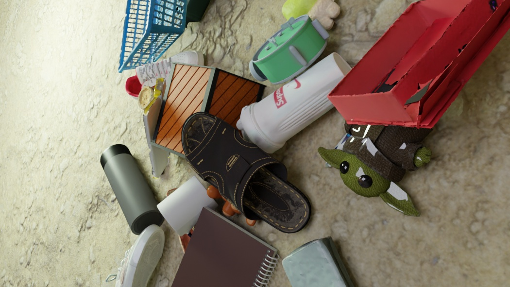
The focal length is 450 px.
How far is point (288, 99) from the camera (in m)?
0.720
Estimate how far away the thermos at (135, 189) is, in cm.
109.5
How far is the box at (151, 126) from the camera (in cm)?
96.8
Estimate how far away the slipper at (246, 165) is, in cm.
74.5
